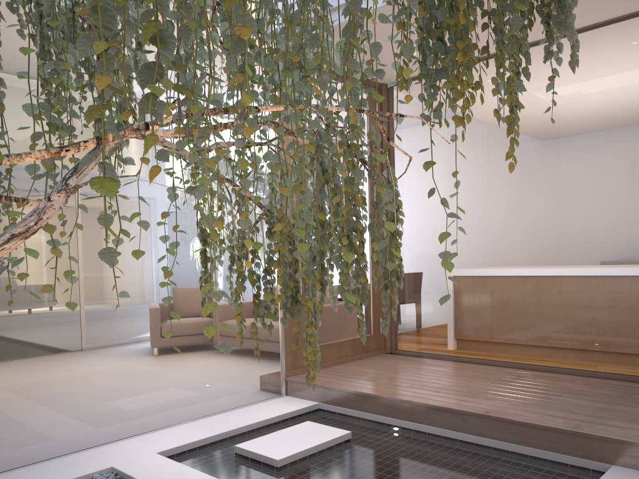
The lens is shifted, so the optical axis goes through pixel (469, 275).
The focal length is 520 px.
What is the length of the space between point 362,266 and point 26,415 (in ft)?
8.01

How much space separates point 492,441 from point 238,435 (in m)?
1.60

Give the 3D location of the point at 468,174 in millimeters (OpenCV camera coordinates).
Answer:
(-2, -826, 4304)

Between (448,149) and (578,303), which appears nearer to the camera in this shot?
(578,303)

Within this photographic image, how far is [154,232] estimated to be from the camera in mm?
3204

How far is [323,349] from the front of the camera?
168 inches

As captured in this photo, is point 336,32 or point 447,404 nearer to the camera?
point 447,404

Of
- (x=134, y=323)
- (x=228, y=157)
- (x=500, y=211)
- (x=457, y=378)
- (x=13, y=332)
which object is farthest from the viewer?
(x=500, y=211)

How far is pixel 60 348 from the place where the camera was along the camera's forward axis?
2.83 metres

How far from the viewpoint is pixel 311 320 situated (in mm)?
1713

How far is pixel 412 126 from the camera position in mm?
4638

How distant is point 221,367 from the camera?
11.7 ft

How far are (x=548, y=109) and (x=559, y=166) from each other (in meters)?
2.56

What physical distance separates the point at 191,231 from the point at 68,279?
76.4 inches

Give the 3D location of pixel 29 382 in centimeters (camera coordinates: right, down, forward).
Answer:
(-226, 56, 272)

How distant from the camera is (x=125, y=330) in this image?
3080 millimetres

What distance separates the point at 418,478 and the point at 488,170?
2482 millimetres

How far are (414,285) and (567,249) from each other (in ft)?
4.96

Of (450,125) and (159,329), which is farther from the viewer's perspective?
(450,125)

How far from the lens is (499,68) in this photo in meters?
1.14

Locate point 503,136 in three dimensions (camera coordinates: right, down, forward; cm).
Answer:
(27, -108, 410)

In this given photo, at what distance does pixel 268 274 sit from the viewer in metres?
1.58

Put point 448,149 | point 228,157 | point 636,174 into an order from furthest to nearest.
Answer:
point 448,149
point 636,174
point 228,157
